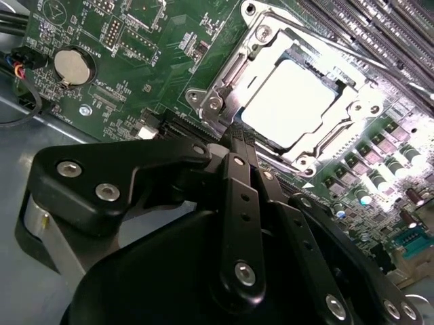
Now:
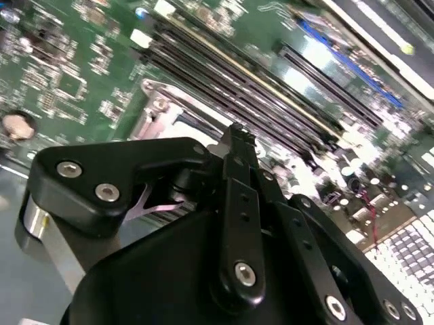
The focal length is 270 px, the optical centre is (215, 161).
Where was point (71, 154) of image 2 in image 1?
on the gripper
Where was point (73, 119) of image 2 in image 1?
[141, 59]
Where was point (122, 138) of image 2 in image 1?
[201, 87]
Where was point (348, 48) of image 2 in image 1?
out of view
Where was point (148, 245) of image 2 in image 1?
on the gripper
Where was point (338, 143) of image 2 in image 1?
out of view
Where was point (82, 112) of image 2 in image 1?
[155, 48]
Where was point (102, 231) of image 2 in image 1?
on the gripper
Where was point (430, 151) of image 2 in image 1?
out of view
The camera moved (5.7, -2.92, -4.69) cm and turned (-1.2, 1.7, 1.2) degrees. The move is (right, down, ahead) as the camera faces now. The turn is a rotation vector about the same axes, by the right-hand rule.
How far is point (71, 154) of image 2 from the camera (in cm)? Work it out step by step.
Same point in image 1: it moves with the camera, so can't triangulate
Depth ≈ 7.7 cm
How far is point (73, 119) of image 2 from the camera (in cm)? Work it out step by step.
Same point in image 1: (141, 59)
Lens distortion: small
Without the rotation = (141, 59) rotated by (1.2, -1.7, -1.2) degrees = (129, 53)
Parallax in y = 53 - 119 = -66 px
Pixels from centre = 53 - 161 = -108 px
Depth = (focal length × move down - pixels from centre × move ahead) / parallax = (270 × (-2.92) - (-108) × (-4.69)) / (-66) = (-788.4 - 506.52) / (-66) = -1294.92 / (-66) = 19.6 cm
